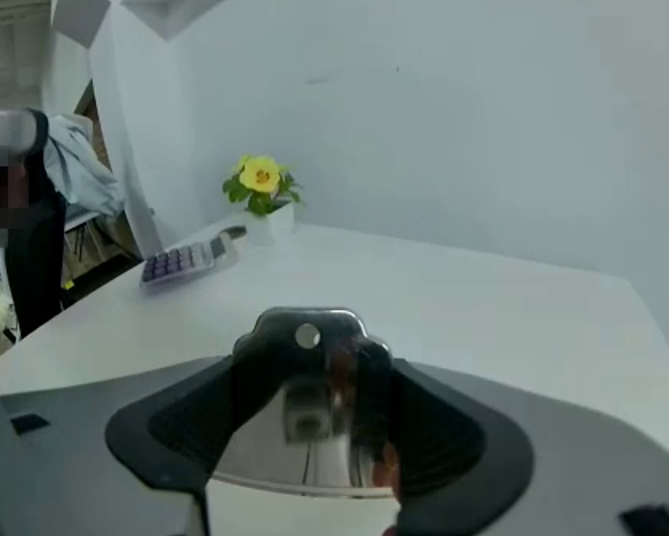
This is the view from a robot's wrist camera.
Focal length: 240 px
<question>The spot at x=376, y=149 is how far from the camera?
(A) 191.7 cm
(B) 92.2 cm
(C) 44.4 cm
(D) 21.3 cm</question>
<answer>(C)</answer>
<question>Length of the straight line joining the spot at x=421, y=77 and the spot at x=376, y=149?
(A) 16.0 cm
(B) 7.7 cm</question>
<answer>(A)</answer>
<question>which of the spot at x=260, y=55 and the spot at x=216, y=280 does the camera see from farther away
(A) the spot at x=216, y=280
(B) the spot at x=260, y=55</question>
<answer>(B)</answer>
